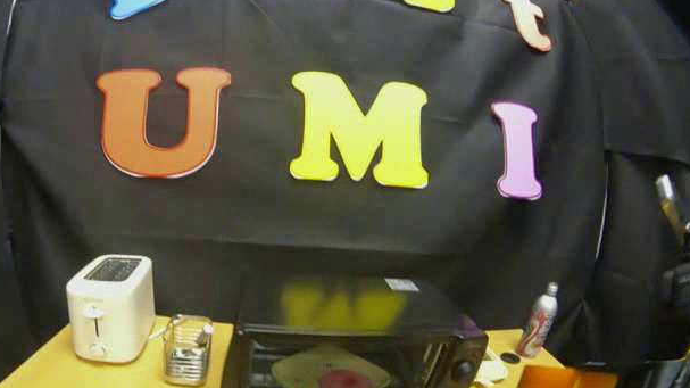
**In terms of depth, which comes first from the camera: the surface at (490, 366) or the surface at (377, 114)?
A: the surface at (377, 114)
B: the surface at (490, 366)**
B

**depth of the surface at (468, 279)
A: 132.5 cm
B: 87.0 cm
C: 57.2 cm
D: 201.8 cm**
B

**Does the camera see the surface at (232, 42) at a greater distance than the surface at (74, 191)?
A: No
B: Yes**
B

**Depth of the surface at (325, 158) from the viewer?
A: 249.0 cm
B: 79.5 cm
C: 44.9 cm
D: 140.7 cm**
B

